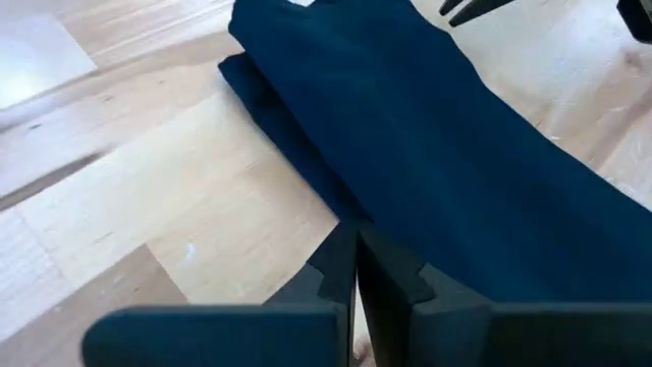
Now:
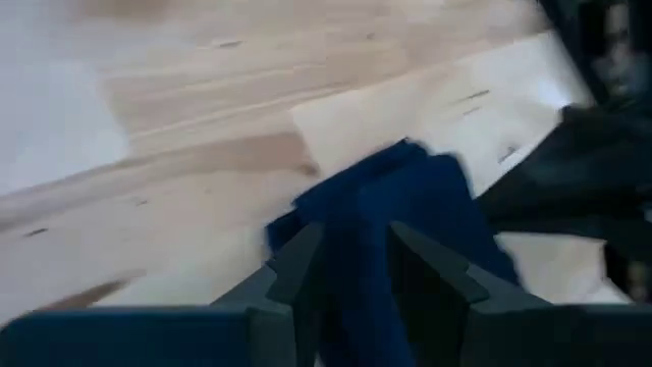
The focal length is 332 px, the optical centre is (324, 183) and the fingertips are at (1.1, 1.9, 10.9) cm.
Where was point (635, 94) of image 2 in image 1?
out of view
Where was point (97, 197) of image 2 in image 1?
[75, 98]
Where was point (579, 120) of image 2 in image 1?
out of view
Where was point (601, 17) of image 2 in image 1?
out of view
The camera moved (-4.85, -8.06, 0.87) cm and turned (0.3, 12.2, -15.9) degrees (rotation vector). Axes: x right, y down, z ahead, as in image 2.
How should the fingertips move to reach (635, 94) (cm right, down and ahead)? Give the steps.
In image 1: out of view, so can't triangulate
Estimated depth ≈ 15.7 cm
Right of the camera ≈ 14.9 cm
Down from the camera ≈ -4.3 cm
Offset = (right, down, depth) - fingertips = (14.9, -4.3, 15.7) - (1.1, 1.9, 10.9) = (13.8, -6.2, 4.8) cm
Between the fingers? no
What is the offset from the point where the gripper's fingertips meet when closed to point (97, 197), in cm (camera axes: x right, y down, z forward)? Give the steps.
In image 1: (75, 98)
Lens distortion: small
With the camera's turn undone = (75, 98) rotated by (-0.3, -12.2, 15.9) degrees = (-14, -7)
Shift in y = -7 - 197 = -204 px
Pixels from centre = -7 - 183 = -190 px
Depth = (focal length · move down - pixels from centre · move ahead) / shift = (332 · (-8.06) - (-190) · 0.87) / (-204) = (-2675.92 - (-165.3)) / (-204) = -2510.62 / (-204) = 12.3 cm
Right of the camera = (x - centre x) · depth / focal length = (97 - 324) · 12.3 / 332 = -8.4 cm
Down from the camera = (y - centre y) · depth / focal length = (197 - 183) · 12.3 / 332 = 0.5 cm
Offset = (right, down, depth) - fingertips = (-8.4, 0.5, 12.3) - (1.1, 1.9, 10.9) = (-9.5, -1.4, 1.4) cm
Between the fingers? no
